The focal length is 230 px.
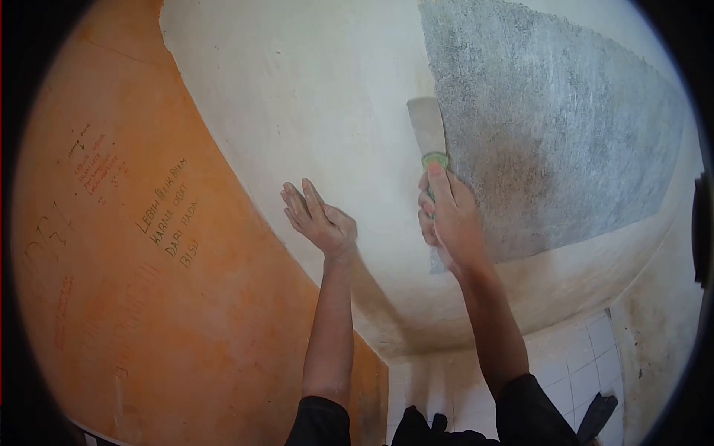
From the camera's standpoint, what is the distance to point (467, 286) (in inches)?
9.57

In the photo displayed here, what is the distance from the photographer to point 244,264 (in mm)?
336

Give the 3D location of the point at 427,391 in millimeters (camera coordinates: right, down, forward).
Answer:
(430, 1046, 1174)

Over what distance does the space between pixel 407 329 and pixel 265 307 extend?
2.203 ft

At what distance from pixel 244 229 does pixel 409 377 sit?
59.32 inches

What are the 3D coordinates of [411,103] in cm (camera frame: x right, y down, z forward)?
(6.5, -16.2, 25.5)

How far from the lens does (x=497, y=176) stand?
12.87 inches

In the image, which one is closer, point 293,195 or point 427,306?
point 293,195

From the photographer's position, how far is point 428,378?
1.242 meters

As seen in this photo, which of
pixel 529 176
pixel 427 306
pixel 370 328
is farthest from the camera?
pixel 370 328

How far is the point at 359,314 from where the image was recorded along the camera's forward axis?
0.730m

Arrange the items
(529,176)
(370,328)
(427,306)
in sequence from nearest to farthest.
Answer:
(529,176)
(427,306)
(370,328)

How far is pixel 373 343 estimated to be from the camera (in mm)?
979

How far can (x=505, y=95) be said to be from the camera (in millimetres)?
228

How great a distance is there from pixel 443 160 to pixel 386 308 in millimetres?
551

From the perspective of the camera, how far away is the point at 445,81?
0.230 metres

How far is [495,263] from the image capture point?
505 mm

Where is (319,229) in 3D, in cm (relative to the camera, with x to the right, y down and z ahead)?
(-7.0, -0.1, 38.1)

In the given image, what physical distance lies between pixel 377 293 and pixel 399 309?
0.132m

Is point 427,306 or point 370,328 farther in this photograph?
point 370,328

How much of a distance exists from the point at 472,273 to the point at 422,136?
17.3cm

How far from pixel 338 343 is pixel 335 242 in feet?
0.559
